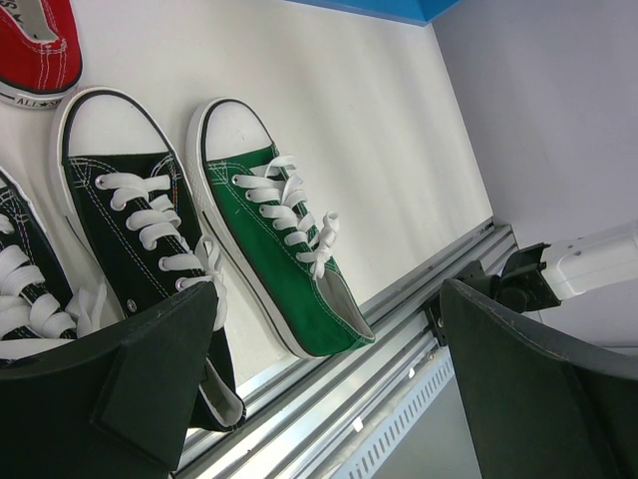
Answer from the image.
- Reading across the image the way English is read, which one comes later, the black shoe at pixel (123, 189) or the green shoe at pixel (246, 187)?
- the green shoe
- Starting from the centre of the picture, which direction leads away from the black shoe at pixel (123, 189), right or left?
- right
